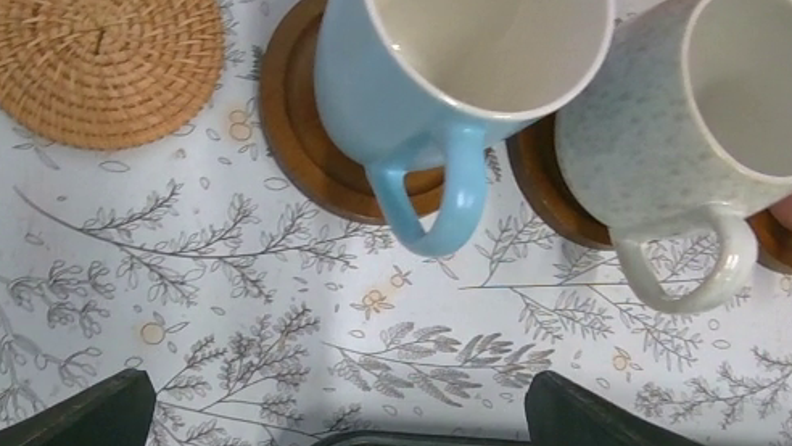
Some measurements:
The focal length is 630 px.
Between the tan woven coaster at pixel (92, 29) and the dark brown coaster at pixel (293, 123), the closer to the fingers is the dark brown coaster.
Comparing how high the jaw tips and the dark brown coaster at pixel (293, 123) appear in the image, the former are lower.
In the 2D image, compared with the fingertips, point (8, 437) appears lower.
